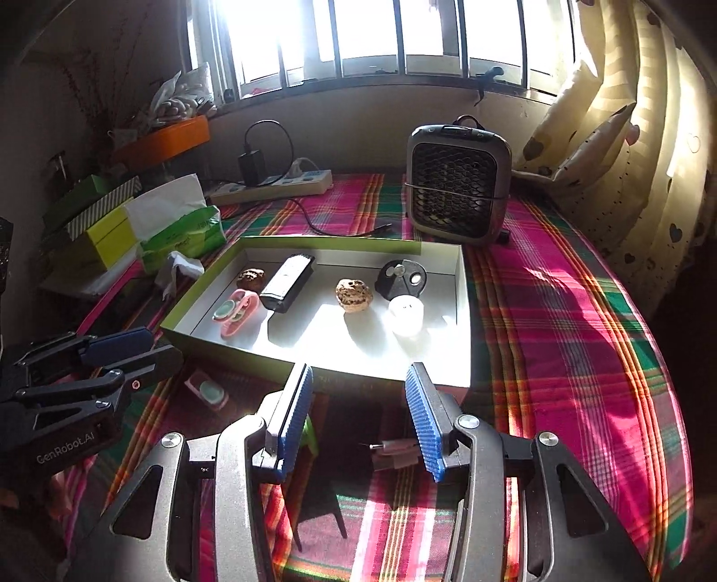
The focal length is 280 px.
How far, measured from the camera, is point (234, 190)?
483 mm

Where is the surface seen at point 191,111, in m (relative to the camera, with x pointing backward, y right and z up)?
(-0.449, -0.388, 0.446)

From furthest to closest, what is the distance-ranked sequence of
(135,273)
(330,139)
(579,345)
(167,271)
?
(330,139), (135,273), (167,271), (579,345)

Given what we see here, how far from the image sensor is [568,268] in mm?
254

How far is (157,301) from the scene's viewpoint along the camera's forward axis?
281mm

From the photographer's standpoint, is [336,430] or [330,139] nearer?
[336,430]

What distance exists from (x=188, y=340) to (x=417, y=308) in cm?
17.9

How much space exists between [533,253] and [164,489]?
368mm

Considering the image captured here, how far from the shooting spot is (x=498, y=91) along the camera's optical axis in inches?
15.71

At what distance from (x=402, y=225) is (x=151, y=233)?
0.355 meters

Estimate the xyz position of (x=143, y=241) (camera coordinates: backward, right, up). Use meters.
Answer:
(-0.307, -0.308, 0.086)

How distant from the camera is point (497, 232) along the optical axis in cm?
26.6

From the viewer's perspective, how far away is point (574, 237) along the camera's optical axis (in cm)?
30.8

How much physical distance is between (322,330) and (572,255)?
32.4 cm

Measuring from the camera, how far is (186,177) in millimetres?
323

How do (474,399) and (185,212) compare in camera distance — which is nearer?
(474,399)

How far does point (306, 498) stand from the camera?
12.8 cm
